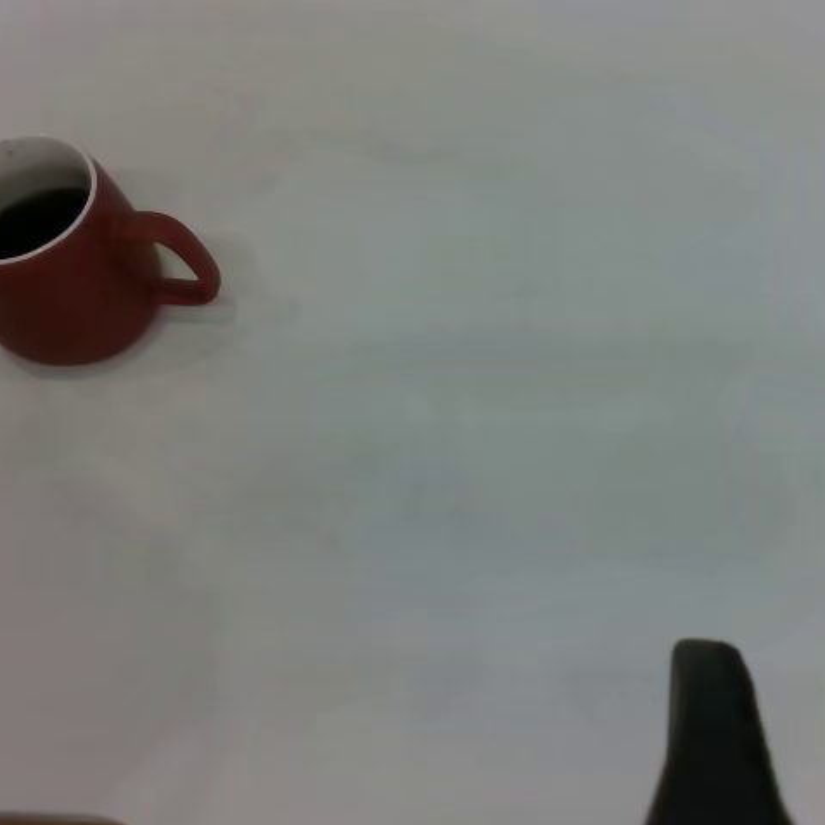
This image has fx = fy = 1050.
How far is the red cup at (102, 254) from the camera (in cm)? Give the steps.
Real span ≈ 9.8 cm
Edge pixels: (102, 170), (102, 358)
Span in pixels = 358 - 170 = 188 px
Depth = focal length * real span / span in pixels = 1050 * 9.8 / 188 = 54.7 cm
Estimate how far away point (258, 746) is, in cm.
45.9
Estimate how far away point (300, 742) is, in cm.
45.9
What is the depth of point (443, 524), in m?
0.509
